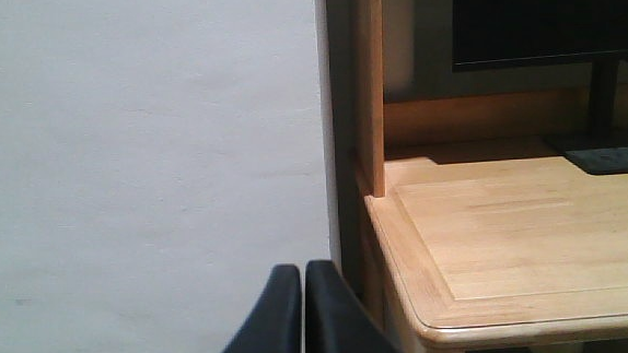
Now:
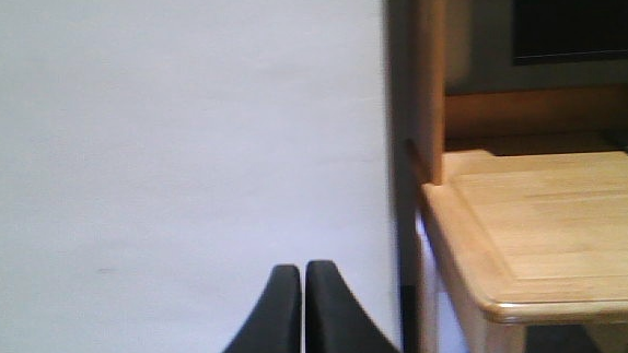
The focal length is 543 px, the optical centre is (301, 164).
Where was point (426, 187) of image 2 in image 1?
[368, 199]
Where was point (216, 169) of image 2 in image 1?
[145, 187]
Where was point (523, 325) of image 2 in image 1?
[462, 350]
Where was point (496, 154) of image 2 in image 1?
[438, 162]
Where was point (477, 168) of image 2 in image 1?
[420, 178]
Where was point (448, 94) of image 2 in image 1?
[388, 102]
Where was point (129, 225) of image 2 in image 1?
[52, 249]
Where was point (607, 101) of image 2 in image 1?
[547, 105]
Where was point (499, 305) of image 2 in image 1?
[437, 331]
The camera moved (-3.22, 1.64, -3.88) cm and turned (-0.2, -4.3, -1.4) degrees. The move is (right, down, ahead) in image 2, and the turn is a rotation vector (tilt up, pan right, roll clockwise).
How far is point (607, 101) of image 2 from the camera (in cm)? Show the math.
In image 1: (547, 105)
Lens distortion: small
With the camera's turn undone = (547, 105) rotated by (0.2, 4.3, 1.4) degrees = (600, 108)
Disparity in x = 600 - 607 = -7 px, too small to triangulate
Estimated depth: about 95.3 cm
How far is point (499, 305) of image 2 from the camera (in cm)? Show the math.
In image 1: (437, 331)
Lens distortion: small
With the camera's turn undone = (437, 331) rotated by (0.2, 4.3, 1.4) degrees = (477, 336)
Disparity in y = 336 - 305 = 31 px
Pixels from centre = 336 - 164 = 172 px
Depth = (focal length * move down - pixels from centre * move ahead) / disparity = (543 * 1.64 - 172 * (-3.88)) / 31 = (890.52 - (-667.36)) / 31 = 1557.88 / 31 = 50.3 cm
